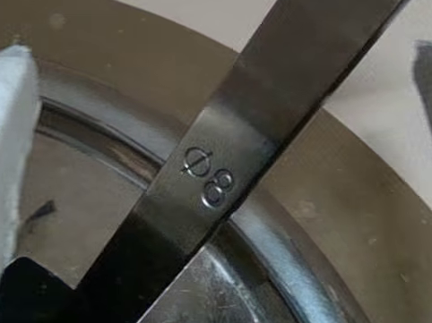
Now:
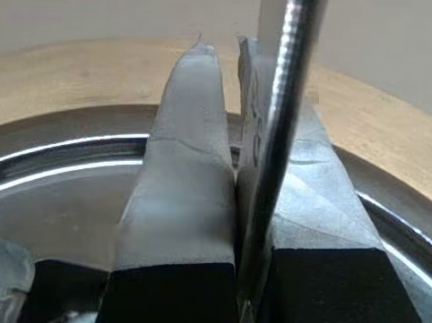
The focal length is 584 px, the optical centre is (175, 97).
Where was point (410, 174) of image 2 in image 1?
[152, 92]
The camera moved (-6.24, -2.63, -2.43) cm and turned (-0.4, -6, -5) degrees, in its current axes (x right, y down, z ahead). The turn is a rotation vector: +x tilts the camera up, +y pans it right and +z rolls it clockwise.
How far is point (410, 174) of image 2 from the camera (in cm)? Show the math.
Same point in image 1: (152, 92)
Lens distortion: small
Corrected for the turn = (152, 92) rotated by (0.4, 6, 5) degrees = (214, 89)
Shift in x = 214 - 410 = -196 px
Pixels from centre = 214 - 175 = 39 px
Depth = (focal length * move right - pixels from centre * move ahead) / shift = (584 * (-6.24) - 39 * (-2.43)) / (-196) = (-3644.16 - (-94.77)) / (-196) = -3549.39 / (-196) = 18.1 cm
